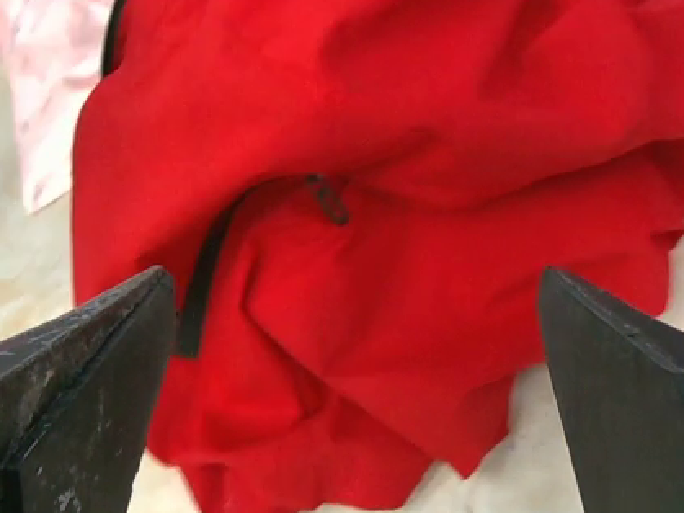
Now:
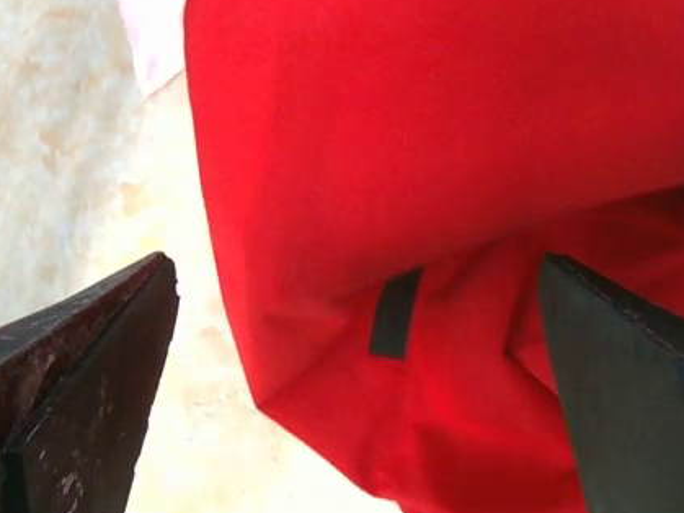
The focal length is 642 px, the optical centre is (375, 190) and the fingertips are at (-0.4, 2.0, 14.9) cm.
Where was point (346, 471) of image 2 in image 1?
[153, 449]
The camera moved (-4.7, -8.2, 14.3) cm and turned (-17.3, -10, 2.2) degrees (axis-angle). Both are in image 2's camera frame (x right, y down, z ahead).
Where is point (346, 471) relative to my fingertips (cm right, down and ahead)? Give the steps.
Match in image 1: (153, 449)
Lens distortion: small
Corrected for the turn = (153, 449) rotated by (17.3, 10, -2.2) degrees = (289, 242)
Parallax in y = 242 - 471 = -229 px
Pixels from centre = 242 - 190 = 52 px
Depth = (focal length * move down - pixels from centre * move ahead) / parallax = (642 * (-8.2) - 52 * 14.3) / (-229) = (-5264.4 - 743.6) / (-229) = -6008 / (-229) = 26.2 cm
Right of the camera = (x - centre x) * depth / focal length = (346 - 375) * 26.2 / 642 = -1.2 cm
Down from the camera = (y - centre y) * depth / focal length = (471 - 190) * 26.2 / 642 = 11.5 cm
From the fingertips = (right, down, depth) - fingertips = (-1.2, 11.5, 26.2) - (-0.4, 2.0, 14.9) = (-0.8, 9.5, 11.3) cm
Would closing now pinch that exact spot? no
